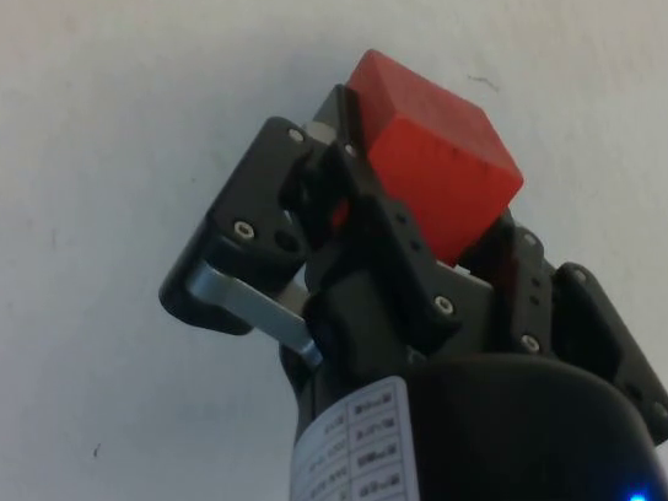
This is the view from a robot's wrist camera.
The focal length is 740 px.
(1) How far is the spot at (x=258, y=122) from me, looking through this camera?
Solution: Roughly 35.4 cm
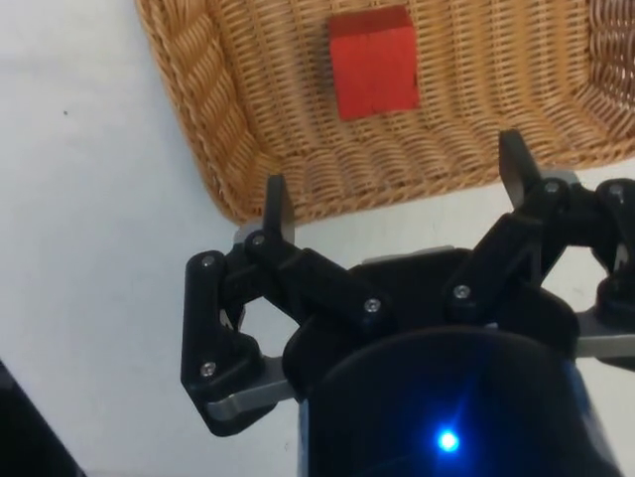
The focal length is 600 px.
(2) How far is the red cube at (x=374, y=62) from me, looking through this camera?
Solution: Roughly 35.6 cm
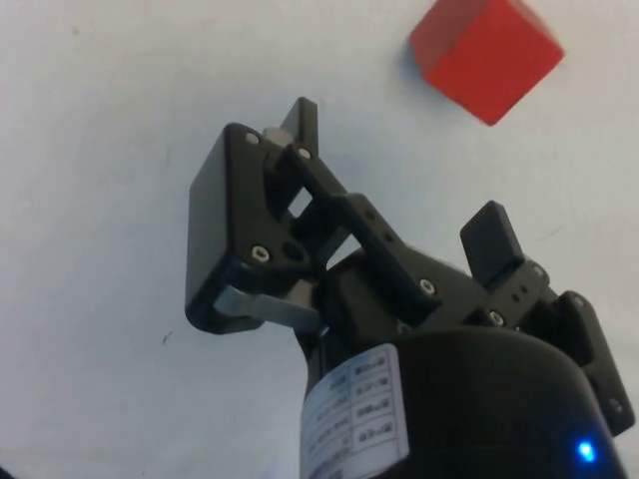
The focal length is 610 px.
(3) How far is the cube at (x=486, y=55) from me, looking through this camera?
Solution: Roughly 28.5 cm
